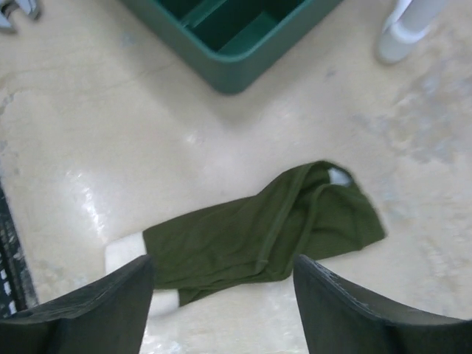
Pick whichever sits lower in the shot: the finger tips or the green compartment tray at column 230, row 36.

The finger tips.

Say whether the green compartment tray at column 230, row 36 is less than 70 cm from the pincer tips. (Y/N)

Y.

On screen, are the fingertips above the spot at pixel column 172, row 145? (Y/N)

N.

